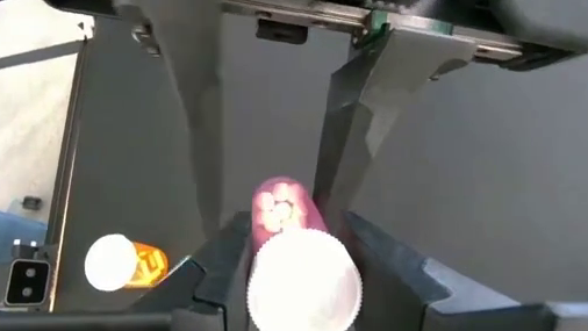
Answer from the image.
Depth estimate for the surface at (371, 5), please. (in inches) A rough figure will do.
5 in
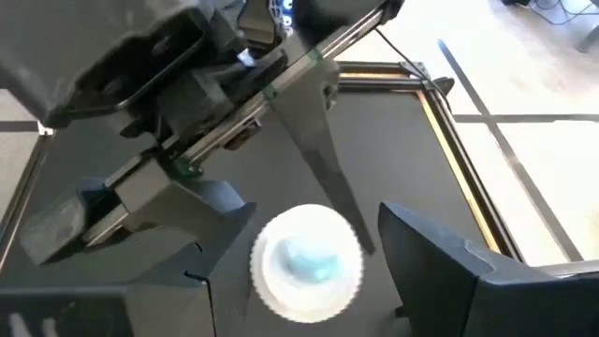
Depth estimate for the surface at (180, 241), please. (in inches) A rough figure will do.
17 in
